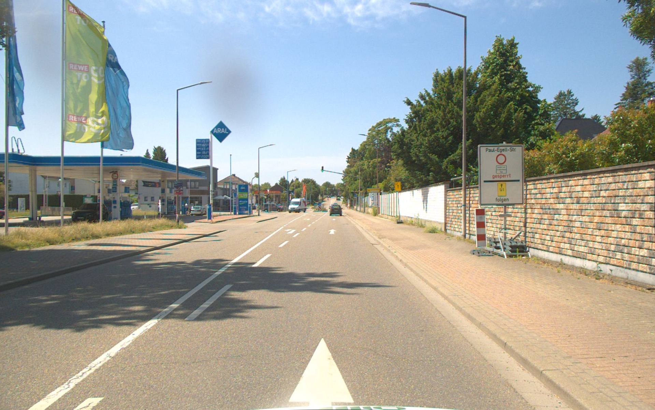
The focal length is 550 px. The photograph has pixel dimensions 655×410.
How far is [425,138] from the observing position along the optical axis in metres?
30.3

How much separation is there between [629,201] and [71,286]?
10.6 meters

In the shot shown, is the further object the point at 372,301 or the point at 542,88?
the point at 542,88

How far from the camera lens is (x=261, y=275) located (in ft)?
37.8

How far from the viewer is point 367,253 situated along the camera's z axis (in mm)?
17395

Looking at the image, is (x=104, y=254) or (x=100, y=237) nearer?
(x=104, y=254)

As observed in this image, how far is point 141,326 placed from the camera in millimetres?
6862

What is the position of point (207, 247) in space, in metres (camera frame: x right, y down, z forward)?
(-4.64, 1.62, 20.38)

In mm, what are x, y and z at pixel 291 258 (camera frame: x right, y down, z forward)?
(-1142, 1506, 15345)

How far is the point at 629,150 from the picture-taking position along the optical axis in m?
11.5

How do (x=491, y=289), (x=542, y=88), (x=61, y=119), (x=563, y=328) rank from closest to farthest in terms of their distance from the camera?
(x=563, y=328)
(x=491, y=289)
(x=61, y=119)
(x=542, y=88)

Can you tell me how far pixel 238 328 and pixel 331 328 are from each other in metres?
1.15

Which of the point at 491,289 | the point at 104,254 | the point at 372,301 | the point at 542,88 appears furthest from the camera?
the point at 542,88

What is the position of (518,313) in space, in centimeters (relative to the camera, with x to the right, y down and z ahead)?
(247, 142, 733)

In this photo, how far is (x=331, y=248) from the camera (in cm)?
1910

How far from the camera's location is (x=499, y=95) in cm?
3489

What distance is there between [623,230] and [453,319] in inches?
192

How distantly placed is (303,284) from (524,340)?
5273mm

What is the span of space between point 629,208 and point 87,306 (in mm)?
9384

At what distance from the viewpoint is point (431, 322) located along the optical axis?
281 inches

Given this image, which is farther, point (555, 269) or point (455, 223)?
point (455, 223)

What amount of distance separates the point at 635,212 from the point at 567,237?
2932 mm

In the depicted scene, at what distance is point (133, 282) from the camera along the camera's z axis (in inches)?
434
